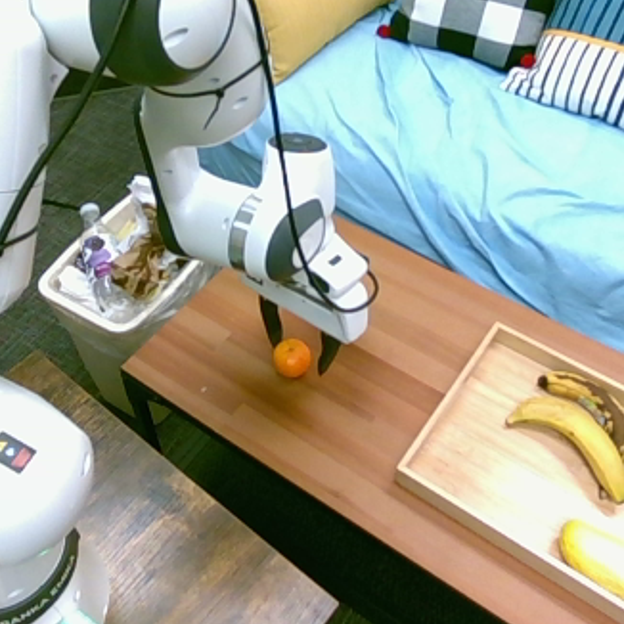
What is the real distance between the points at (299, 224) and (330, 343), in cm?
25.3
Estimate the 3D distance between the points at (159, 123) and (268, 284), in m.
0.38
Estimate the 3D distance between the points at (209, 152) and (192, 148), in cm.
1.8
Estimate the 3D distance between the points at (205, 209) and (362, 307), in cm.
24.8
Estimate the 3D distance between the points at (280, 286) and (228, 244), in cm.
19.9
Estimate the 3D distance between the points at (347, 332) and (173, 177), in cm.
32.3
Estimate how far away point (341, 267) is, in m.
0.94
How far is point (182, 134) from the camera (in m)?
0.68
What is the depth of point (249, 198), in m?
0.85
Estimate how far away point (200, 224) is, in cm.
84.7
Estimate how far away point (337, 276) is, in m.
0.93
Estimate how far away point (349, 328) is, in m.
0.96
